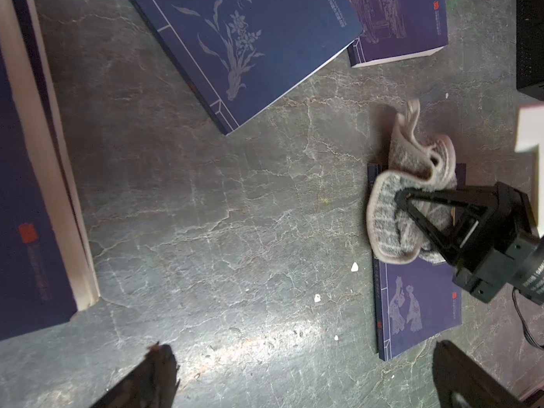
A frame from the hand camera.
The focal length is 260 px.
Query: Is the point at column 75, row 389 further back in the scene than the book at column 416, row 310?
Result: nope
